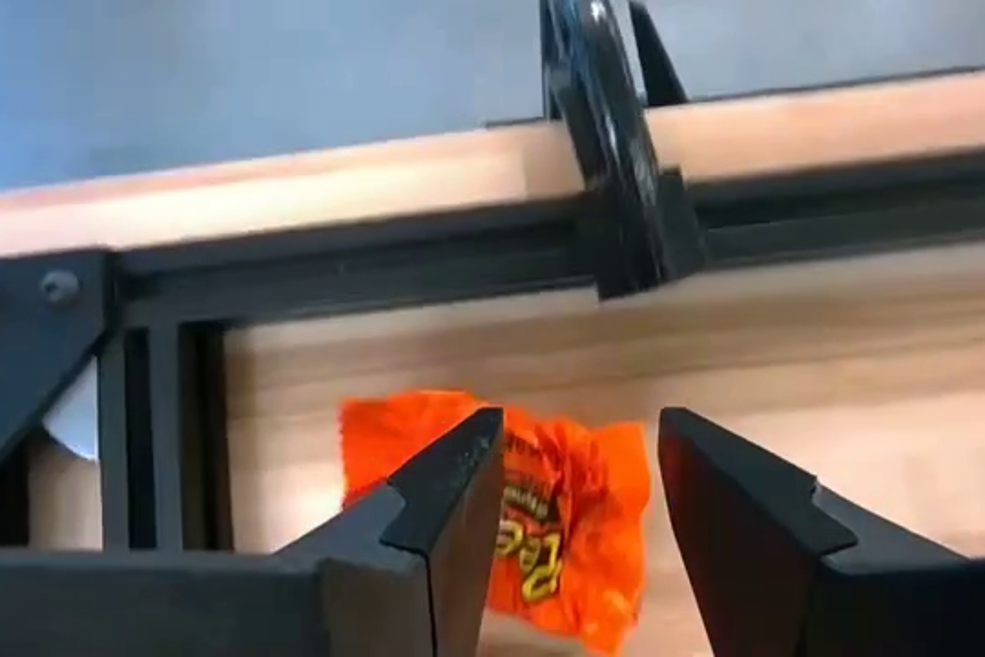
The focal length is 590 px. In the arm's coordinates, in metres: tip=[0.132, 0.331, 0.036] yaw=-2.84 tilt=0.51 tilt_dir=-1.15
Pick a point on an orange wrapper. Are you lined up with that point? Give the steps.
Orange wrapper: at (560, 521)
Where the gripper would land: (589, 435)
Gap right in the image ≈ -0.007 m
Gap up in the image ≈ -0.020 m
Image right, in the arm's axes = (cos(yaw), sin(yaw)) = (cos(-2.84), sin(-2.84)) = (-0.955, -0.297)
Image up, in the arm's axes = (-sin(yaw), cos(yaw)) = (0.297, -0.955)
Move = gap right · image right + gap up · image up = -0.007 · (-0.955, -0.297) + (-0.020) · (0.297, -0.955) = (0.001, 0.021) m
Goal = tip + move = (0.132, 0.331) + (0.001, 0.021) = (0.133, 0.352) m
Distance to move = √(0.001² + 0.021²) = 0.021 m
Lined up (within 0.02 m)? 0.021 ≥ 0.02, so no
